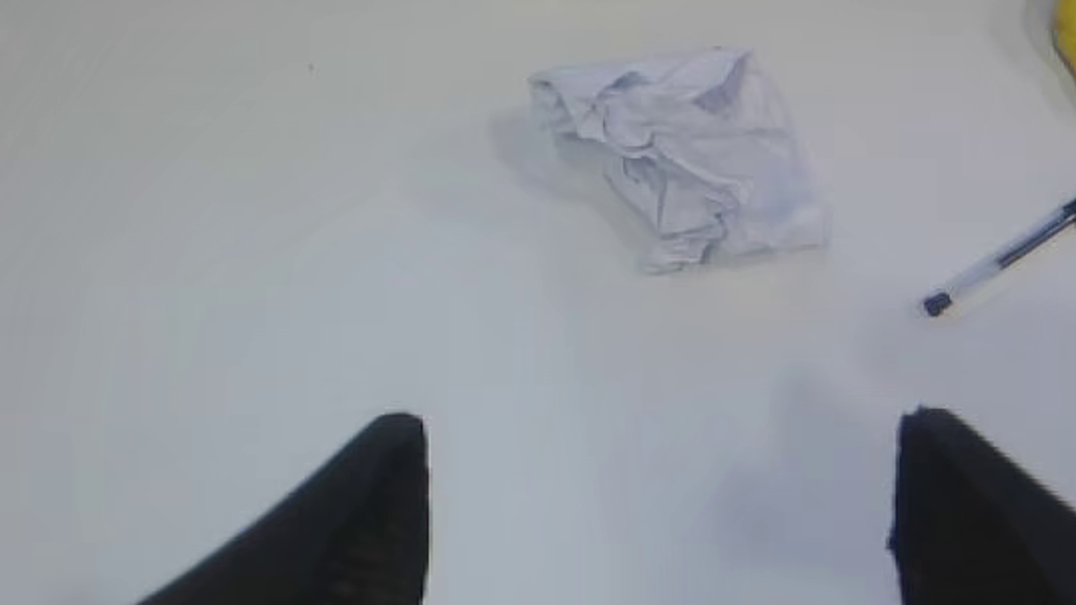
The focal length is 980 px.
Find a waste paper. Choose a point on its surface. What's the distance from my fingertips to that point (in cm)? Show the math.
Where the fingertips would meet: pixel (661, 479), depth ≈ 12.0 cm
Waste paper: pixel (680, 155), depth ≈ 40.0 cm
Ahead = object depth - fingertip depth = 40.0 - 12.0 = 28.0 cm
Right of the fingertips ≈ 1.3 cm
Down from the fingertips ≈ -5.8 cm
Total distance = √(ahead² + right² + down²) = √(28.0² + 1.3² + (-5.8)²) = 28.6 cm
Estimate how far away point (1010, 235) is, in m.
0.445
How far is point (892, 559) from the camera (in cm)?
37.0
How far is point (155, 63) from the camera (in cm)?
50.5
